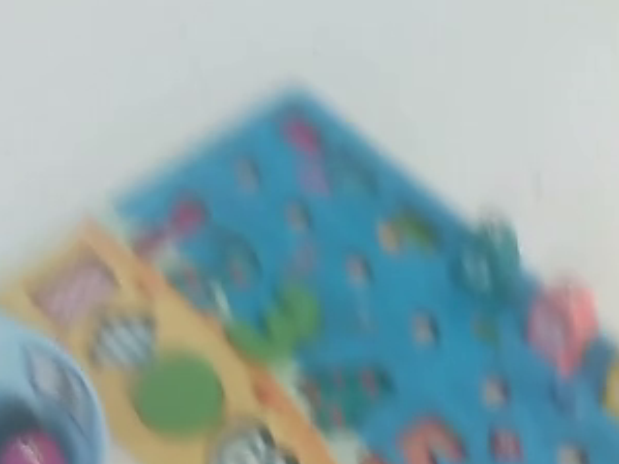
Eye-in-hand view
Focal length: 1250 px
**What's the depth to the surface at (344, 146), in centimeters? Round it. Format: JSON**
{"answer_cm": 57}

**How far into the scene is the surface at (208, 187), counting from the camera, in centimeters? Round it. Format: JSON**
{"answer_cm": 56}

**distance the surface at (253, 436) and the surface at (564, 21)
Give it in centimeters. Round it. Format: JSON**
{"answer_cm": 28}

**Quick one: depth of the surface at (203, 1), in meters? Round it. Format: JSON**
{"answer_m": 0.64}

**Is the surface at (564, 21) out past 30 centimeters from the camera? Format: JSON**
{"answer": true}

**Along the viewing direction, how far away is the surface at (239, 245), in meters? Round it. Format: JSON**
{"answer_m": 0.54}

